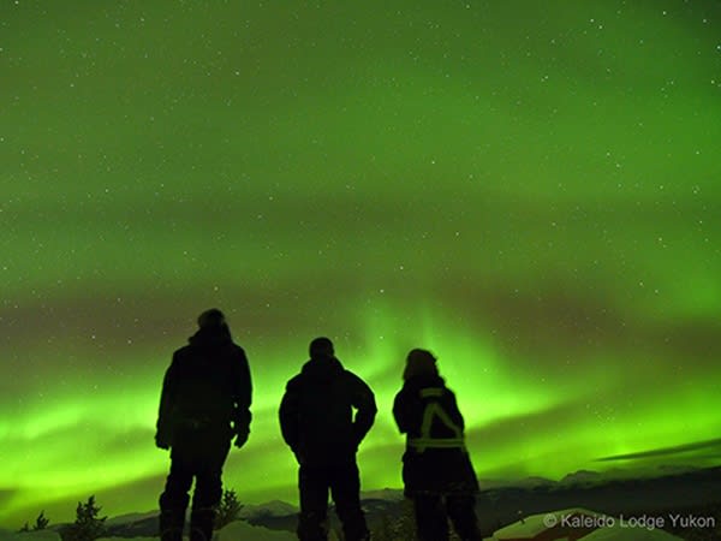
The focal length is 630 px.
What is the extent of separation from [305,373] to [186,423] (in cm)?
130

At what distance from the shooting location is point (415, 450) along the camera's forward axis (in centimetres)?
649

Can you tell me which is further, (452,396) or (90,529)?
(90,529)

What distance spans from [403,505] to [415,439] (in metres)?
24.3

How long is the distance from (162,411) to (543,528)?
311 inches

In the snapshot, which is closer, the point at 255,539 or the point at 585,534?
the point at 585,534

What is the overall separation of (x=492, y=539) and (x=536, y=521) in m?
1.73

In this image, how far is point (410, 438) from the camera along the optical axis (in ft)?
21.5

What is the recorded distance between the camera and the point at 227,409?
6.33 metres

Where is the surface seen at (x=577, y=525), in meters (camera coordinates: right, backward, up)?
(3.79, -11.02, -4.47)

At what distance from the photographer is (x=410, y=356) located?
6.78 meters

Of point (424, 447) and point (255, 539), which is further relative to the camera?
point (255, 539)

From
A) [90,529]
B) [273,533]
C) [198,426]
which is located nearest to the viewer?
[198,426]

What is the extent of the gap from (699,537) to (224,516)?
25.8 meters

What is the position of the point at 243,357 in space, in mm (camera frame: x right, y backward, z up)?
(-1211, -6512, -900)

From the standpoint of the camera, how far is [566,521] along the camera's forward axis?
10.8m

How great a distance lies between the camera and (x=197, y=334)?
641 cm

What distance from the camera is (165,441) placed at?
6.11 metres

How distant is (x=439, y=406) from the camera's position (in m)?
6.51

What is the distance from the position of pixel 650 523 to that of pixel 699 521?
2230mm

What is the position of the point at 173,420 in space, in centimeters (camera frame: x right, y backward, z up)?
(-183, -616, -146)

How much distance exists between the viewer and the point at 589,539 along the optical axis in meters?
9.75

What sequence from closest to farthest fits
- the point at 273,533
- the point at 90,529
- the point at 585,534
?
the point at 585,534 → the point at 273,533 → the point at 90,529
